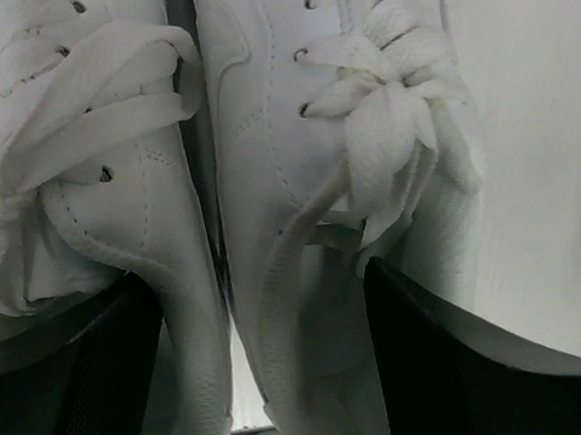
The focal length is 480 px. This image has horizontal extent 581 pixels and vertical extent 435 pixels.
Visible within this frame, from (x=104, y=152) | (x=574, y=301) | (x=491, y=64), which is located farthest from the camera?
(x=574, y=301)

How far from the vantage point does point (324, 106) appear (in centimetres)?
9.6

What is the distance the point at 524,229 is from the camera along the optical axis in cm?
24.2

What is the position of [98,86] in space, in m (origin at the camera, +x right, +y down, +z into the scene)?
(-0.037, -0.025, 0.089)

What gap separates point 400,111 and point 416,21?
32 mm

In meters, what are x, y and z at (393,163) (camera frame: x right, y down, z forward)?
(0.019, -0.010, 0.090)

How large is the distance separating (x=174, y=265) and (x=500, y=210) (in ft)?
0.59

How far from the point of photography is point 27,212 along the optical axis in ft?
0.30

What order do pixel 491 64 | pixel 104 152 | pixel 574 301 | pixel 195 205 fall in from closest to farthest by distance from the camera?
pixel 104 152
pixel 195 205
pixel 491 64
pixel 574 301

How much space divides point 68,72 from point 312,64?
1.92 inches

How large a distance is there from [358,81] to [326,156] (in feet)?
0.06

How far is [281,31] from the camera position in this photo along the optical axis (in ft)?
0.35

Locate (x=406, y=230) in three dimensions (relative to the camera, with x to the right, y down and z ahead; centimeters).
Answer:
(3.6, 0.4, 14.7)

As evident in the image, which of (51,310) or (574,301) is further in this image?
(574,301)

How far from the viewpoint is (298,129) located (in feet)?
0.32

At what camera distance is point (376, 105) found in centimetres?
8.9

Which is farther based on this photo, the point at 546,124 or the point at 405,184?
the point at 546,124

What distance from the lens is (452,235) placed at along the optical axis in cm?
13.4

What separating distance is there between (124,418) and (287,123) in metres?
0.08

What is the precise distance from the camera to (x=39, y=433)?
67 mm

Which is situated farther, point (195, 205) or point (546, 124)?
point (546, 124)

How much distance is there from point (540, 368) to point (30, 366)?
7.5 cm

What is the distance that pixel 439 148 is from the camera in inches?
4.02
